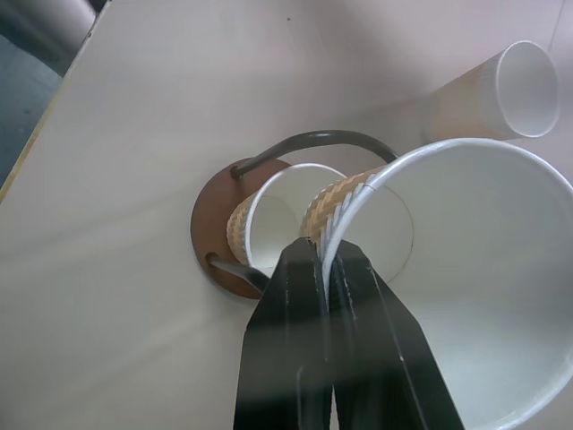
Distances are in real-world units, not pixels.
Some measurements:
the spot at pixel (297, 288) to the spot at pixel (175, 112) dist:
8.6 inches
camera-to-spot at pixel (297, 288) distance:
2.7 inches
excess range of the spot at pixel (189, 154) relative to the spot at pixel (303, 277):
7.2 inches
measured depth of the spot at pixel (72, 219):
8.8 inches
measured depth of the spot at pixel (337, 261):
3.0 inches
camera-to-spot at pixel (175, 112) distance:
9.9 inches
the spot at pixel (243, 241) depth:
8.7 inches
